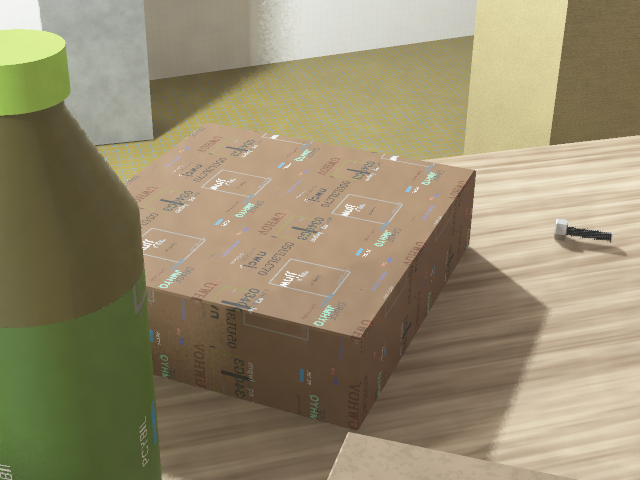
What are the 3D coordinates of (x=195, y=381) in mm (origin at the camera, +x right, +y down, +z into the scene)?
(-50, 56, 404)

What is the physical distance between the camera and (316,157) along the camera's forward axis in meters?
0.501

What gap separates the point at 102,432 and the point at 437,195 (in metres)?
0.222

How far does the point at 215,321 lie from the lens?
1.266ft

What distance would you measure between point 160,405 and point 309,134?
1.924 metres

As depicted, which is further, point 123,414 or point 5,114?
point 123,414

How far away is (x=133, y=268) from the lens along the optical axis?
284 millimetres

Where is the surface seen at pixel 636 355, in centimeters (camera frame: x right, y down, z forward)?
(13.4, 4.9, 43.0)

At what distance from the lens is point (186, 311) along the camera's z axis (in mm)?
390

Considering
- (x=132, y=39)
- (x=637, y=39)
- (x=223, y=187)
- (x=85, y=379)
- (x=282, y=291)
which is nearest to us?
(x=85, y=379)

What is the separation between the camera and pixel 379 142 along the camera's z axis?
2261 mm

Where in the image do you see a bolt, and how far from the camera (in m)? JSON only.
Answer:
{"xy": [578, 232], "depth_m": 0.514}

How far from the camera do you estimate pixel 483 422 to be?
0.389 m

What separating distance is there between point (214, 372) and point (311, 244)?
68mm

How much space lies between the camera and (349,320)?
0.373 metres

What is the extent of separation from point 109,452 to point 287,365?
99mm

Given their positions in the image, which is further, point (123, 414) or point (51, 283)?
point (123, 414)

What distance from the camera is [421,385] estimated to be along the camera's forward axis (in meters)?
0.409
